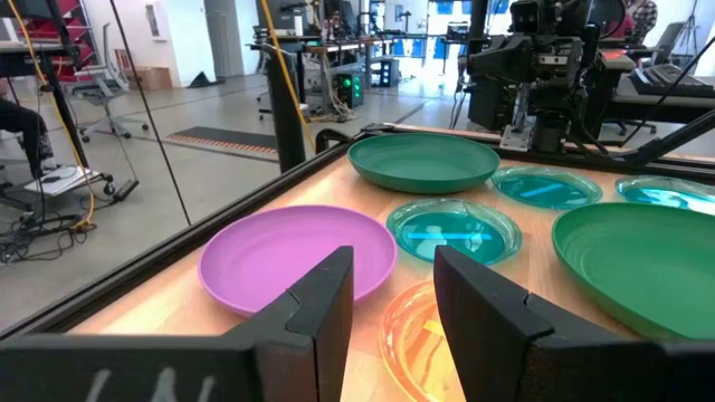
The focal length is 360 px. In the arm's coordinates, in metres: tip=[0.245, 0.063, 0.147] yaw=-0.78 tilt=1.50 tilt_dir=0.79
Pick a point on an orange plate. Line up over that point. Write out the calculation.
Orange plate: pixel (413, 341)
Where the gripper would land: below the image
Offset right in the image ≈ 0.033 m
Offset up in the image ≈ 0.129 m
Image right, in the arm's axes = (cos(yaw), sin(yaw)) = (cos(-0.78), sin(-0.78)) = (0.711, -0.703)
Image up, in the arm's axes = (-sin(yaw), cos(yaw)) = (0.703, 0.711)
Move = offset right * image right + offset up * image up = 0.033 * (0.711, -0.703) + 0.129 * (0.703, 0.711) = (0.114, 0.069) m
New position = tip + move = (0.245, 0.063) + (0.114, 0.069) = (0.359, 0.132) m
Length of the move = sqrt(0.114^2 + 0.069^2) = 0.133 m
Already lined up (within 0.02 m)? 0.133 >= 0.02, so no
